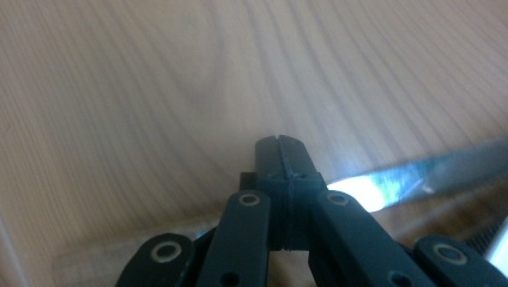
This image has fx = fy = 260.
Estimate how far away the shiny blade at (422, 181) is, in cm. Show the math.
Physical size ≈ 1.5 cm
Opposite edges: (417, 159), (426, 195)
Size in the image = sqrt((426 - 417)^2 + (195 - 159)^2) = 37 px
Distance = focal length * physical size / size in the image = 260 * 1.5 / 37 = 10.5 cm
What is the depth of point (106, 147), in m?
0.118
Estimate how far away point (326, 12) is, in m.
0.118
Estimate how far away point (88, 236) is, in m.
0.115
